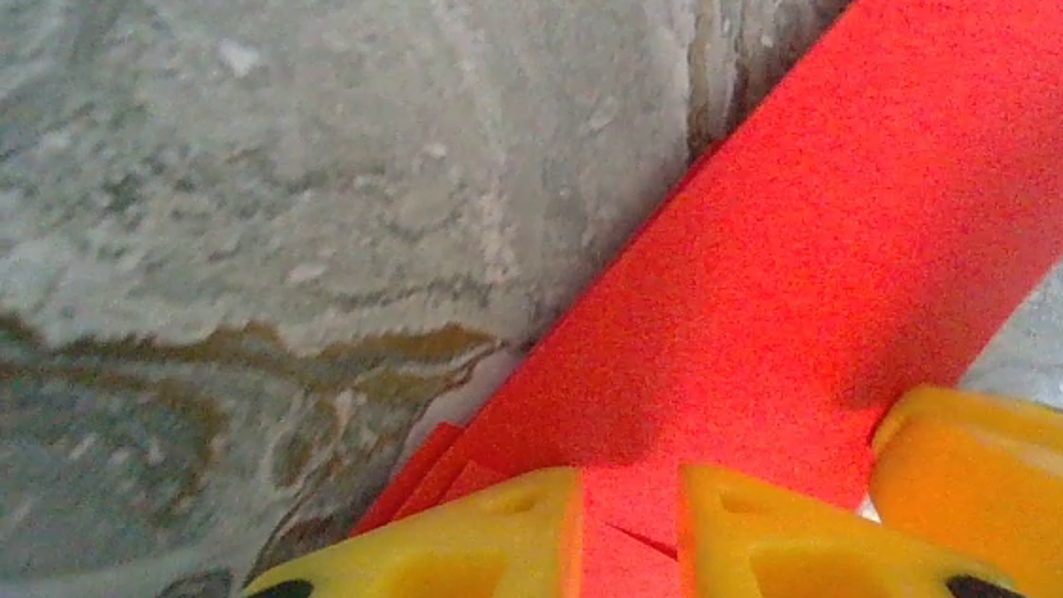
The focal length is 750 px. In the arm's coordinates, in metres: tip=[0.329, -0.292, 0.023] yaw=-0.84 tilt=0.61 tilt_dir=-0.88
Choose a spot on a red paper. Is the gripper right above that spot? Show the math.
Red paper: pixel (855, 243)
Going straight down, the gripper lands at: (607, 486)
Error right in the image ≈ 0.041 m
Error up in the image ≈ 0.023 m
Image right, in the arm's axes = (cos(yaw), sin(yaw)) = (cos(-0.84), sin(-0.84)) = (0.667, -0.745)
Image up, in the arm's axes = (-sin(yaw), cos(yaw)) = (0.745, 0.667)
Move = error right · image right + error up · image up = 0.041 · (0.667, -0.745) + 0.023 · (0.745, 0.667) = (0.044, -0.015) m
Goal = tip + move = (0.329, -0.292) + (0.044, -0.015) = (0.373, -0.307) m
Distance to move = √(0.044² + (-0.015)²) = 0.046 m
Lined up (within 0.02 m)? 0.046 ≥ 0.02, so no
